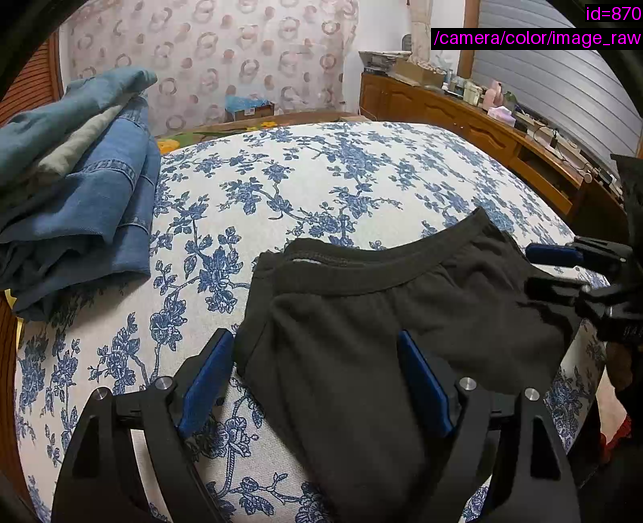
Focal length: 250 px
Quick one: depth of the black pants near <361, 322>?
5 in.

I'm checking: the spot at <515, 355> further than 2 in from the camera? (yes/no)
Yes.

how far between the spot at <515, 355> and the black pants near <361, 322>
4 in.

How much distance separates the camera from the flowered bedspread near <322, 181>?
9 in.

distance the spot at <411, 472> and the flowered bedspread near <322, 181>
9 in.

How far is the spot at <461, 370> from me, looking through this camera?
4 in.

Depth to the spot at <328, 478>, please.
3 in.

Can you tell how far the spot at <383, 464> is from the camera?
3 in.

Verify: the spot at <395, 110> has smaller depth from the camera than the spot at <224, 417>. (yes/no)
No.

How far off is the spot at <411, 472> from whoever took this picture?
3 in.

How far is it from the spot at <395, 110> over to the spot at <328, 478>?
79 in.

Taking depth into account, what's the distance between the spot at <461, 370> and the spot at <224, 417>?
5 in.

